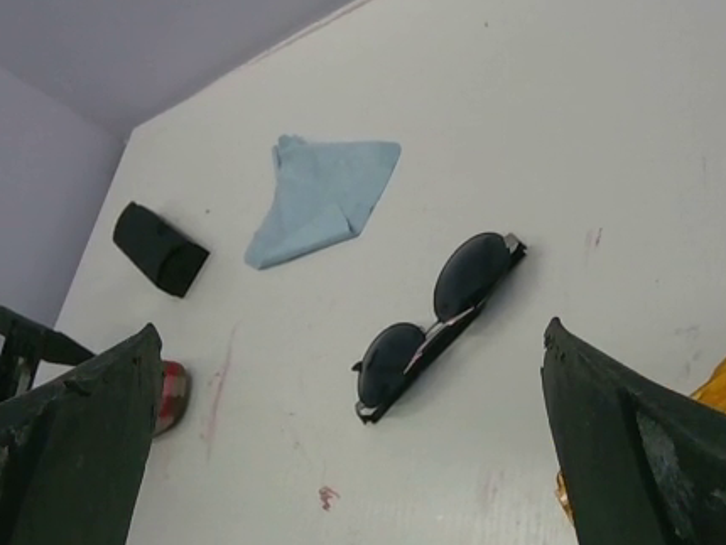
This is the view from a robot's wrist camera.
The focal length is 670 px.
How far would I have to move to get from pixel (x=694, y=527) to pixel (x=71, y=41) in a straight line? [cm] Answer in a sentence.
The 3D distance between pixel (x=694, y=527) and pixel (x=71, y=41) comes to 90.0 centimetres.

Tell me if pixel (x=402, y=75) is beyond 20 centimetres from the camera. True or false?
True

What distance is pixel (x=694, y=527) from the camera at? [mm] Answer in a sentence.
From the lens, pixel (x=694, y=527) is about 78 millimetres away.

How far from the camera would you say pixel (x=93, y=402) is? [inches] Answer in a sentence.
The range from the camera to pixel (x=93, y=402) is 4.5 inches.

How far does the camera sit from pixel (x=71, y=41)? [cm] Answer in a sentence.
In this image, the depth of pixel (x=71, y=41) is roughly 81.9 centimetres.

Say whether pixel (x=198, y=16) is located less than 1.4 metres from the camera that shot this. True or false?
True

